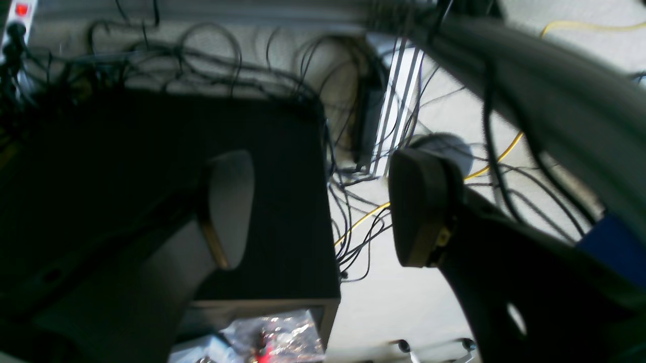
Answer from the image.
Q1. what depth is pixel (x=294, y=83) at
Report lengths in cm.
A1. 60.8

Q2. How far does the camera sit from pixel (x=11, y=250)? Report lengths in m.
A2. 0.297

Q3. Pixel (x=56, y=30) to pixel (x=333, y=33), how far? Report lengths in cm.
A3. 54.5

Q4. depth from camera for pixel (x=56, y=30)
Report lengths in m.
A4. 0.524

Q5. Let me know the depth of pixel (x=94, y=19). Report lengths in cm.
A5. 52.1

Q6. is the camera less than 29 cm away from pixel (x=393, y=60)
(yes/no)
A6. no

